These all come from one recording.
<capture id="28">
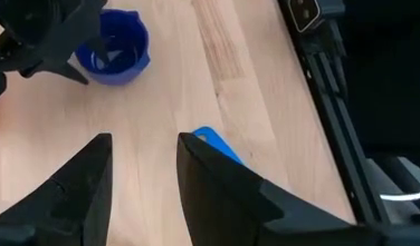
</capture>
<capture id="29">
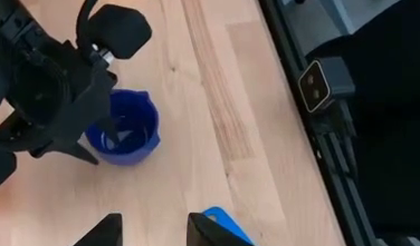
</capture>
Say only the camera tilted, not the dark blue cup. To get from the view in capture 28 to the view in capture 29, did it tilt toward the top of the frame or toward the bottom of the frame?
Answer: toward the top of the frame
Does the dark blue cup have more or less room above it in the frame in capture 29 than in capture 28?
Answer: more
